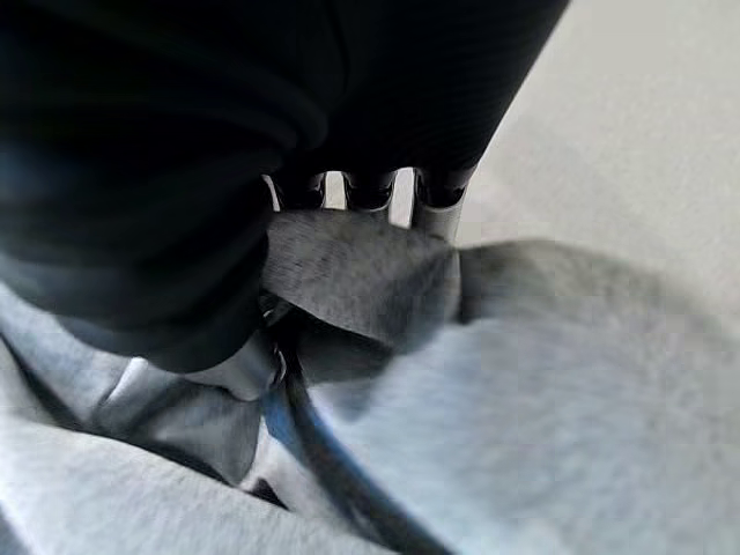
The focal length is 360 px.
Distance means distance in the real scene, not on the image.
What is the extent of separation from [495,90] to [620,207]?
34.2cm

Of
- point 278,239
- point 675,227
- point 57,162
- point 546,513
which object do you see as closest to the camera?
point 57,162

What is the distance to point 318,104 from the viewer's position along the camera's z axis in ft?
0.202

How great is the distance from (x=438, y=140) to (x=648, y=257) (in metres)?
0.344

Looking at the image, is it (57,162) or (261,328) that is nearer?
(57,162)

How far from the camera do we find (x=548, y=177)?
34.3 centimetres

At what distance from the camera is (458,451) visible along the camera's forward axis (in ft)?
0.383

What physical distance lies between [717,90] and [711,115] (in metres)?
0.024

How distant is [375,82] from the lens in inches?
2.43

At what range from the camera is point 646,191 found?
1.076 ft

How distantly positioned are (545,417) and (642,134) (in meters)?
0.340

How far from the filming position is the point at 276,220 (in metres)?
0.089

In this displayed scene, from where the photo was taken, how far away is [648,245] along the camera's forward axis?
0.325 metres

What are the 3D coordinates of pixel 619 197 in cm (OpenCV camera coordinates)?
(24.2, -8.9, 33.2)

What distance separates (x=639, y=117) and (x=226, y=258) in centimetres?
42.1

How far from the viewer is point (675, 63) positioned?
332 mm

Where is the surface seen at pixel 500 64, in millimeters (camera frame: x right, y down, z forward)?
(24, -38, 61)

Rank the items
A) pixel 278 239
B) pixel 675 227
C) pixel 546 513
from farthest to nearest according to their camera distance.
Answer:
pixel 675 227, pixel 546 513, pixel 278 239

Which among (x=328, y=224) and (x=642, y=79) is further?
(x=642, y=79)

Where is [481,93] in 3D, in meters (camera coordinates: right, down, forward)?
(0.023, -0.037, 0.066)

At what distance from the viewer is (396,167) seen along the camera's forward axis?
9.3 centimetres

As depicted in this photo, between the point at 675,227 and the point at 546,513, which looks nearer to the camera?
the point at 546,513

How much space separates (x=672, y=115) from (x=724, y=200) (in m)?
0.089
